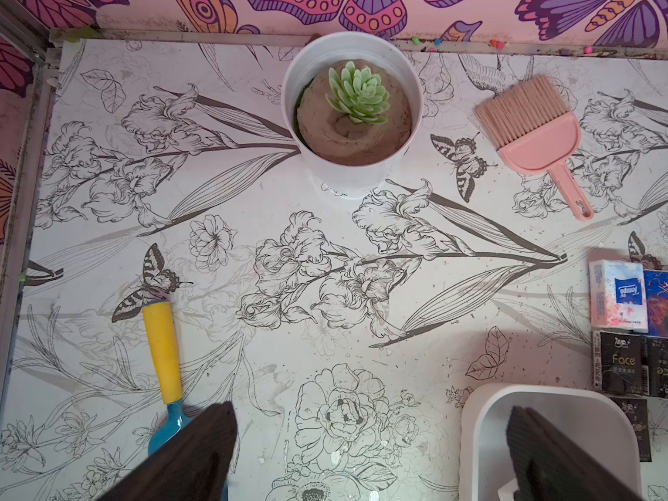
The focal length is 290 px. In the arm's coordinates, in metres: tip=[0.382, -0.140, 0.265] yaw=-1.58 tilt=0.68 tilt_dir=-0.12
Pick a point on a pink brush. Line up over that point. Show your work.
Pink brush: at (534, 135)
Spot straight below the gripper: (357, 349)
Offset right in the picture ≈ 0.234 m
Offset up in the picture ≈ 0.256 m
Picture right, in the arm's axes = (cos(yaw), sin(yaw)) = (cos(-1.58), sin(-1.58)) = (-0.009, -1.000)
Picture up, in the arm's axes = (-sin(yaw), cos(yaw)) = (1.000, -0.009)
Move = offset right * picture right + offset up * picture up = 0.234 * (-0.009, -1.000) + 0.256 * (1.000, -0.009) = (0.254, -0.236) m
Goal = tip + move = (0.382, -0.140) + (0.254, -0.236) = (0.636, -0.376) m
Distance to move = sqrt(0.254^2 + (-0.236)^2) = 0.347 m
Lined up before moving (within 0.02 m)? 0.347 >= 0.02, so no
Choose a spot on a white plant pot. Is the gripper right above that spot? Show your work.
White plant pot: at (353, 180)
Spot straight below the gripper: (357, 349)
Offset right in the picture ≈ -0.007 m
Offset up in the picture ≈ 0.159 m
Picture right, in the arm's axes = (cos(yaw), sin(yaw)) = (cos(-1.58), sin(-1.58)) = (-0.009, -1.000)
Picture up, in the arm's axes = (-sin(yaw), cos(yaw)) = (1.000, -0.009)
Move = offset right * picture right + offset up * picture up = -0.007 * (-0.009, -1.000) + 0.159 * (1.000, -0.009) = (0.159, 0.006) m
Goal = tip + move = (0.382, -0.140) + (0.159, 0.006) = (0.541, -0.134) m
Distance to move = sqrt(0.159^2 + 0.006^2) = 0.159 m
Lined up (within 0.02 m)? 0.159 >= 0.02, so no
